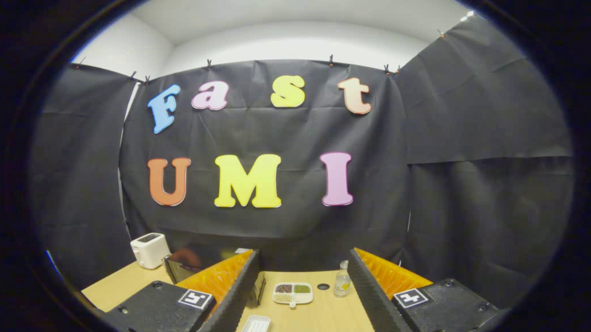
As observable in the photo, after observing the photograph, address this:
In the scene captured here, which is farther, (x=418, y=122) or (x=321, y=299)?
(x=418, y=122)

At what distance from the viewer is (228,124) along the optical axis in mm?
921

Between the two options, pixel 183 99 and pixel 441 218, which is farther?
pixel 183 99

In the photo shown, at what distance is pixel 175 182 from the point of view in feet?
2.827

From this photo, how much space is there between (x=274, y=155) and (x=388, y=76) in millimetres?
913

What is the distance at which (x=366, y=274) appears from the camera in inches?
3.57

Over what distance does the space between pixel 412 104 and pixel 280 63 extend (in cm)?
79.3

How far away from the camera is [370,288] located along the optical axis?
0.079m

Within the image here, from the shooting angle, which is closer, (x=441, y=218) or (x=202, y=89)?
(x=441, y=218)

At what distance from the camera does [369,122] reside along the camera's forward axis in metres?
0.895

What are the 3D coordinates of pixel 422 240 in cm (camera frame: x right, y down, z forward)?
(63.5, 41.2, 67.8)

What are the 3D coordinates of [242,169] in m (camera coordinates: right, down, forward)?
(-0.266, 0.018, 0.907)

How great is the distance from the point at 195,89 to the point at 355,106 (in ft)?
3.152

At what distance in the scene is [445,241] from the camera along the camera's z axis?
0.533 m

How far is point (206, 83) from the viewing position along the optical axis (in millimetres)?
922

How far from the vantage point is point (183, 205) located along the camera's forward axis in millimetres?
844

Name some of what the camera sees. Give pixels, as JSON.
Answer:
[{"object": "white wall", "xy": [288, 44]}]

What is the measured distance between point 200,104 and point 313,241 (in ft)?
3.502
